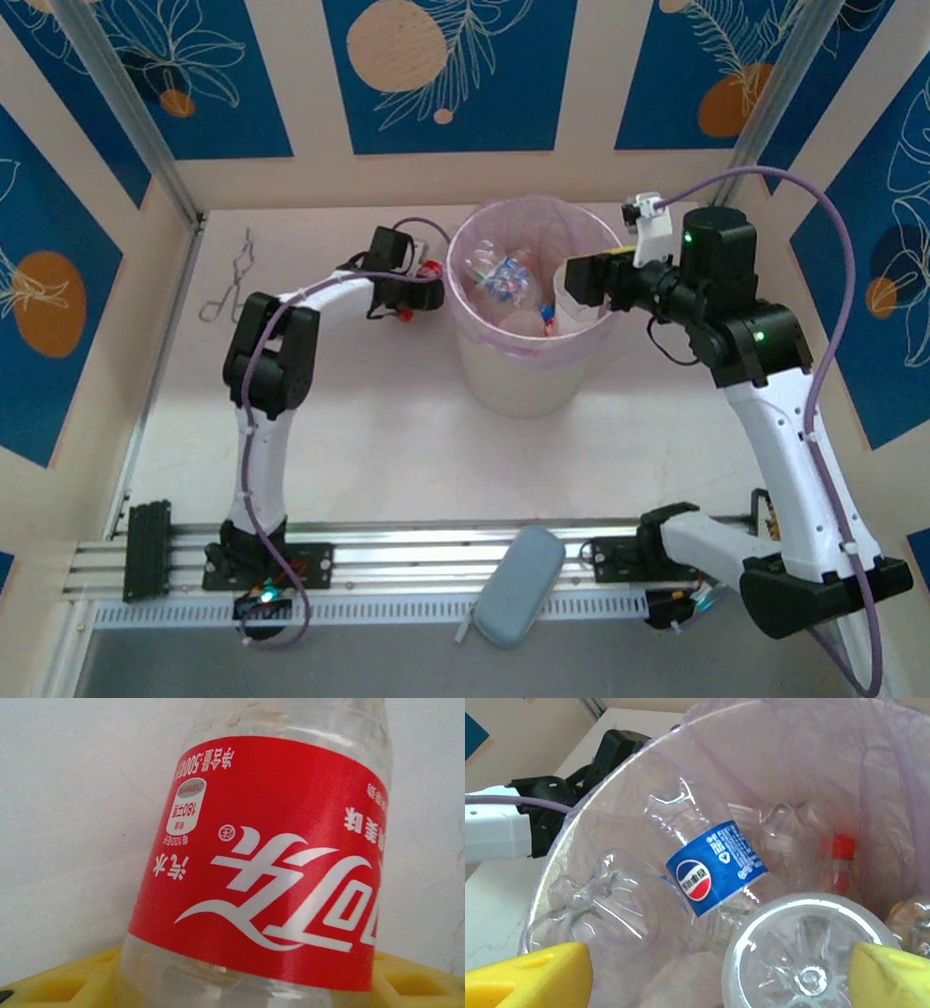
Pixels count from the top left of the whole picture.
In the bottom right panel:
Would the tool's pointing direction hit within 3 cm of the blue label at pixel (716,868)? Reply YES or NO.
NO
How far should the fingers shift up or down, in the wrist frame, to be in line with the bin at pixel (875,745)? Use a full sentence.
The vertical component of the bin at pixel (875,745)'s offset from the gripper axis, in the wrist image, is 0.6 cm up.
In which lateral direction, left or right, does the red cap at pixel (842,849) sit relative to the gripper? Use a full sentence.
With respect to the fingers, the red cap at pixel (842,849) is located on the right.
Which side of the fingers is the bin at pixel (875,745) on, and how far over? Use a full sentence.
Centering the tool tip on the bin at pixel (875,745) calls for a sideways translation of 10.1 cm right.
How far must the jaws travel forward to reach the level of the red cap at pixel (842,849)? Use a full sentence.
The forward distance from the fingertips along the tool axis to the red cap at pixel (842,849) is 21.7 cm.
Ignoring left-right and up-down, how far ahead of the fingers along the tool axis is the bin at pixel (875,745)? Use a full sentence.
The approach depth from the fingertips to the bin at pixel (875,745) is about 17.8 cm.
